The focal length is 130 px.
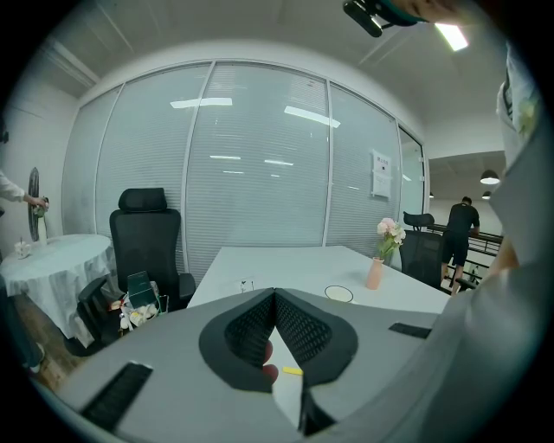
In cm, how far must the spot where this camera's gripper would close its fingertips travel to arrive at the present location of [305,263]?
65.2

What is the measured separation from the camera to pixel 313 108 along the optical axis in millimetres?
894

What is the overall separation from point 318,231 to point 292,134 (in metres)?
0.801

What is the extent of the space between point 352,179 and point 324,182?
31.3 cm

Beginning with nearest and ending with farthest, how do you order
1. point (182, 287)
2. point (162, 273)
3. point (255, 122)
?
1. point (182, 287)
2. point (162, 273)
3. point (255, 122)

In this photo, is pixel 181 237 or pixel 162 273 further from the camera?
pixel 181 237

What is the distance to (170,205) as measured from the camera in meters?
0.802

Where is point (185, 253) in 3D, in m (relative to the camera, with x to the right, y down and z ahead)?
(-0.702, 0.243, 0.865)

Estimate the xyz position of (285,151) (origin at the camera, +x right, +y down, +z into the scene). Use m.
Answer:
(0.057, -0.519, 0.905)

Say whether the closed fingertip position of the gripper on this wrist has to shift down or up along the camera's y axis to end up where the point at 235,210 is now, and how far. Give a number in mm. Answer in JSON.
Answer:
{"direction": "up", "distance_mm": 129}

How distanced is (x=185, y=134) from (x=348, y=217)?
1501 mm

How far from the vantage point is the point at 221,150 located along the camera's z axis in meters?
0.821

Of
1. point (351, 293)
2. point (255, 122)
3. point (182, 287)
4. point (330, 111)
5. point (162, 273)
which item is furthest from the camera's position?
point (330, 111)

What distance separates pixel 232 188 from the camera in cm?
87.3

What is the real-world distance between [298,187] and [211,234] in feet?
2.387

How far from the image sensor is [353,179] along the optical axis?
3.464 ft

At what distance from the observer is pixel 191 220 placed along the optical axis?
2.782 feet

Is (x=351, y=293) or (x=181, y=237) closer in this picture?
(x=351, y=293)

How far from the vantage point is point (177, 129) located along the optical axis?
2.381ft

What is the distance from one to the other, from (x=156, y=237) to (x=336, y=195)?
4.589 feet

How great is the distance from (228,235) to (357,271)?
858 mm

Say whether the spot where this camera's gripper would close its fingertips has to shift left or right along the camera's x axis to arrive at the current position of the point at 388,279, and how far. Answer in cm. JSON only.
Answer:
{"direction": "right", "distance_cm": 55.9}

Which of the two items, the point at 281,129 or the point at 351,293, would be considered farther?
the point at 281,129

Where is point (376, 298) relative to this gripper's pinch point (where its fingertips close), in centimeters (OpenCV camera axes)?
(36.8, 24.4, 27.5)

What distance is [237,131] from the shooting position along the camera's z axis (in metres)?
0.821

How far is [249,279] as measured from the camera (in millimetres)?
301

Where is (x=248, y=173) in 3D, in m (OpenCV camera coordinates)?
(-0.203, -0.339, 0.880)
